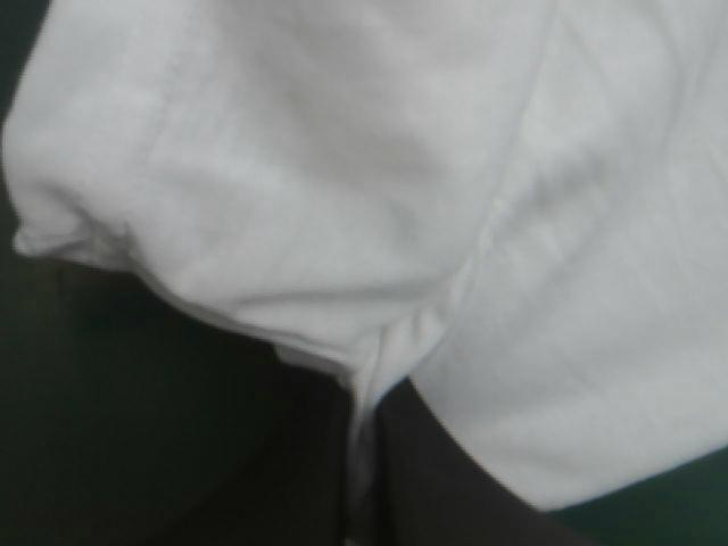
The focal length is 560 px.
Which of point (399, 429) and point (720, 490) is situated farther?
point (720, 490)

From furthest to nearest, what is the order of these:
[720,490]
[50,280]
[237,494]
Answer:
[720,490] > [50,280] > [237,494]

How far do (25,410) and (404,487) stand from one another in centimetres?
6.8

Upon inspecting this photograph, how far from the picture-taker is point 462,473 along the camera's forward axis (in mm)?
74

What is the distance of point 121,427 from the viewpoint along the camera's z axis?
10.1cm

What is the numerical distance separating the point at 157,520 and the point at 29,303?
48 mm

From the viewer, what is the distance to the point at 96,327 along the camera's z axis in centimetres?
9.5

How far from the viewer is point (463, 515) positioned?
0.210ft

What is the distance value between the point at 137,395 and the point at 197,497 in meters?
0.02

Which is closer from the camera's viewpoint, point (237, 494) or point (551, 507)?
point (237, 494)

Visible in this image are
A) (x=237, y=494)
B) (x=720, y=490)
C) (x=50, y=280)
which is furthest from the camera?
(x=720, y=490)

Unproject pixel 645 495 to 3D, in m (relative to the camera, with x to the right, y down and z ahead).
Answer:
(0.061, 0.053, 0.121)

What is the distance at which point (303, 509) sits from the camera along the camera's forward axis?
6.5 centimetres

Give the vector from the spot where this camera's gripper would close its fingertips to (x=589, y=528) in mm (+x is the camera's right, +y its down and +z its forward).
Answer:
(47, 29, 1)

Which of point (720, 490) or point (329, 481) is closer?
point (329, 481)

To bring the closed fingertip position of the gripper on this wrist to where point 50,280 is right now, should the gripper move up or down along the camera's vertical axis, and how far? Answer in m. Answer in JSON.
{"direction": "up", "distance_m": 0.026}

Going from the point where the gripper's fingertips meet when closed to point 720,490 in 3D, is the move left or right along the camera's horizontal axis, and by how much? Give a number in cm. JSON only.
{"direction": "right", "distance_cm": 7.6}

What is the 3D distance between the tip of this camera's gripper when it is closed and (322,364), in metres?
0.02

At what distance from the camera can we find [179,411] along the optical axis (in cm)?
10.1

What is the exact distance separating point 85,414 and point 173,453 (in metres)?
0.02

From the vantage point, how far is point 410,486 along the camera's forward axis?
0.07 metres

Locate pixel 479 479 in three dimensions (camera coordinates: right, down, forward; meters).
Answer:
(0.015, 0.030, 0.073)

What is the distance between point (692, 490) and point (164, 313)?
11.5cm

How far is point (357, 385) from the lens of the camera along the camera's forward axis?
0.10 metres

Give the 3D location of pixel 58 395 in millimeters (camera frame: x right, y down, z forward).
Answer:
(-51, 26, 97)

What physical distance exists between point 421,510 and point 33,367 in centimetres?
6.9

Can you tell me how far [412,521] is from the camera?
62 mm
